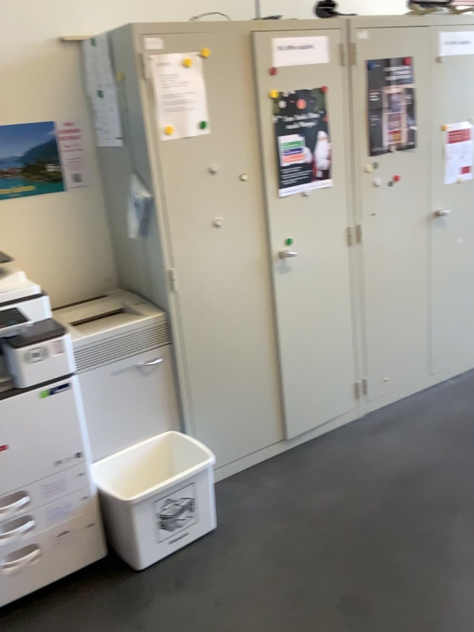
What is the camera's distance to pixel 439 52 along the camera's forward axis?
9.97 feet

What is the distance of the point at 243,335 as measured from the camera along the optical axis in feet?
9.13

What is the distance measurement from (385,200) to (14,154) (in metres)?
1.70

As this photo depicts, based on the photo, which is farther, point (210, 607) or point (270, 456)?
point (270, 456)

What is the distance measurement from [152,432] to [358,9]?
243cm

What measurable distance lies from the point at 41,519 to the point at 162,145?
4.59ft

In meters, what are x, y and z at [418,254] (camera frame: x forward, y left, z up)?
(3.27, -0.93, 0.32)

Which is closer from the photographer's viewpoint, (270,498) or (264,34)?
(264,34)

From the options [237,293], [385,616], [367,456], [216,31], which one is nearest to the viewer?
[385,616]

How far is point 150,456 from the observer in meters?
2.63

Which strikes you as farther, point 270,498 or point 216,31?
point 270,498

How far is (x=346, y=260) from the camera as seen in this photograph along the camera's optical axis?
9.82 ft

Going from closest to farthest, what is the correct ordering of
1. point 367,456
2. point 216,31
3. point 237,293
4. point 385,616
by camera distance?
point 385,616, point 216,31, point 237,293, point 367,456

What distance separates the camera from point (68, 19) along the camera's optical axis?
2560 millimetres

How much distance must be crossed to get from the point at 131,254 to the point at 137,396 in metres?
0.61

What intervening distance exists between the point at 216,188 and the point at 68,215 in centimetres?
69

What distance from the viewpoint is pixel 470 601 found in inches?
81.6

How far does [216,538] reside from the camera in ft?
8.21

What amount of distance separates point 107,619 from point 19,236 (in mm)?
1503

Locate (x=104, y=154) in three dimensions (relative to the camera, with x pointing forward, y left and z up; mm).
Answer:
(2742, 574, 699)

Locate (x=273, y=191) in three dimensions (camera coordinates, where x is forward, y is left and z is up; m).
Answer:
(2.67, -0.16, 0.53)

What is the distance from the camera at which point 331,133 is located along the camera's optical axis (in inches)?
109

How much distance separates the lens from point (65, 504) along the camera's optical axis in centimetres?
226
